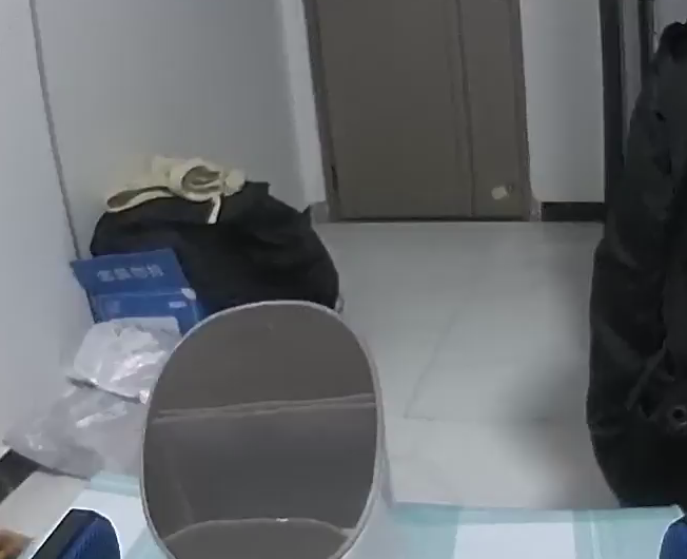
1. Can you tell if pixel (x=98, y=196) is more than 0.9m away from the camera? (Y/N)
Y
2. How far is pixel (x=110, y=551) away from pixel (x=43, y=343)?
~1.37m
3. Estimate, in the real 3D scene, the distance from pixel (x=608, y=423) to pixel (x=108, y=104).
~1.42m
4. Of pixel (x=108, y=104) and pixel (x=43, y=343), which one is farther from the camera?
Pixel (x=108, y=104)
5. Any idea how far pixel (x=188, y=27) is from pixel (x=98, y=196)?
~0.69m
